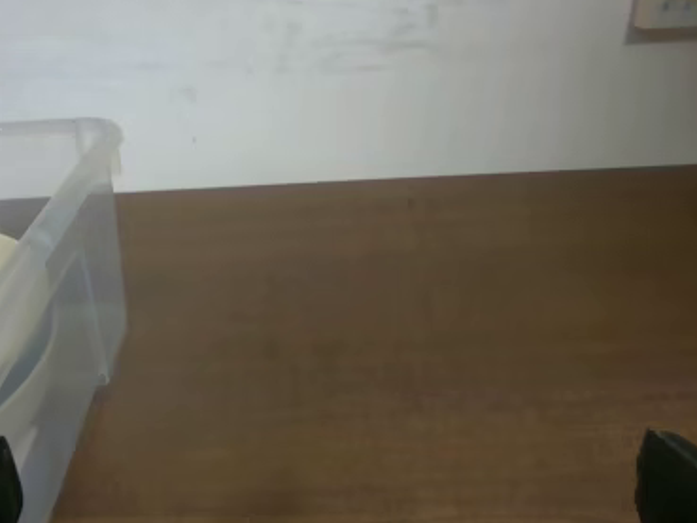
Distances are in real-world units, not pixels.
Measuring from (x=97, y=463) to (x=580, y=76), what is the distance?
52.8 cm

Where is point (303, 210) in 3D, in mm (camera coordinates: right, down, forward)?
(-43, -48, 567)

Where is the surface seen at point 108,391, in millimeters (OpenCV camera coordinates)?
(-143, 77, 357)

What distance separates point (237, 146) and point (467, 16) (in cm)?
24.7

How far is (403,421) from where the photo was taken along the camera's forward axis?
0.339m

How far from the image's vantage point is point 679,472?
83mm

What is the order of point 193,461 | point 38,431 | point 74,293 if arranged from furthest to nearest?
point 193,461
point 74,293
point 38,431

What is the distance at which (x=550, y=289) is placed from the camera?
1.477 feet

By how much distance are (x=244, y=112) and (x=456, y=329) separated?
0.308 m

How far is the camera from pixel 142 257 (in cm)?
49.6

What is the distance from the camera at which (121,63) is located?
54.8cm

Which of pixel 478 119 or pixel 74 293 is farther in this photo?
pixel 478 119

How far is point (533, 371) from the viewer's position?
14.75 inches

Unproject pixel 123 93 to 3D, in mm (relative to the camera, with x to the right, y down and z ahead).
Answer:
(-212, -159, 562)

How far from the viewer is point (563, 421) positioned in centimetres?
33.8

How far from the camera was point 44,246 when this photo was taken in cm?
24.7

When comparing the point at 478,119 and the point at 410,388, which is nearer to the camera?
the point at 410,388

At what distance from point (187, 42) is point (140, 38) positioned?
0.043 m

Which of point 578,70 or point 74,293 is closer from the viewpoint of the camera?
point 74,293

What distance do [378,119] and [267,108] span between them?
0.357ft

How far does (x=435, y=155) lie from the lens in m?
0.622

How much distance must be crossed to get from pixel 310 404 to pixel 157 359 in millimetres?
106

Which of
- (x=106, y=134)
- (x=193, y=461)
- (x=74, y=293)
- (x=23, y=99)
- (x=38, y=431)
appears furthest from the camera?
(x=23, y=99)
